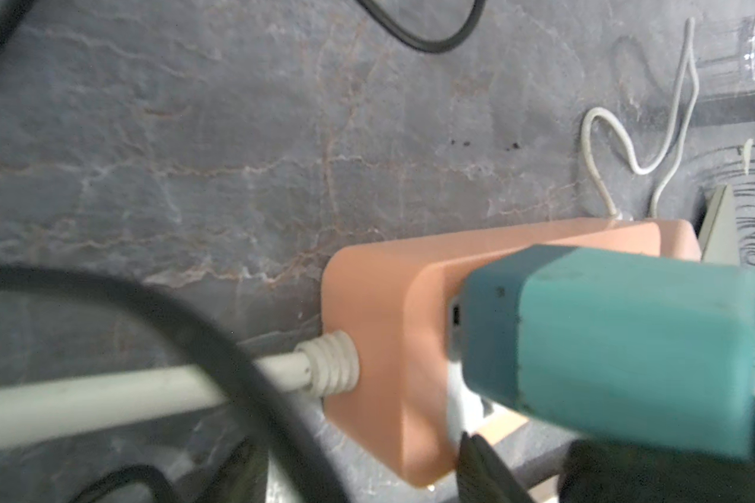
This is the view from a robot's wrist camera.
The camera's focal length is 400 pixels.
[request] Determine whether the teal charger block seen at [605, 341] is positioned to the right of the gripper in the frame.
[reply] yes
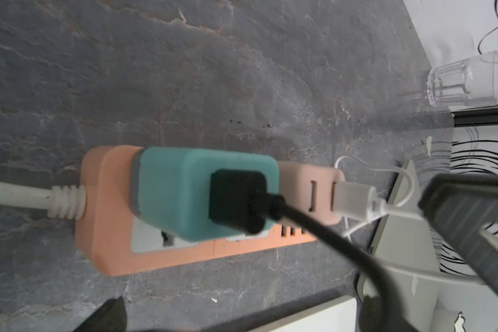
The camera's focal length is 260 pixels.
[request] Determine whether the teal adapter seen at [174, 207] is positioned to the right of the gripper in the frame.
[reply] no
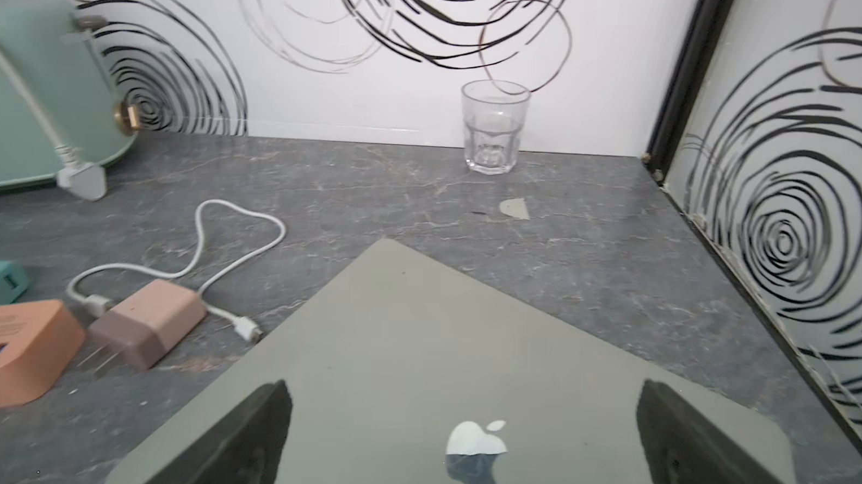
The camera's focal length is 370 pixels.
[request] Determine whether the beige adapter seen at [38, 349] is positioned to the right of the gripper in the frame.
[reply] no
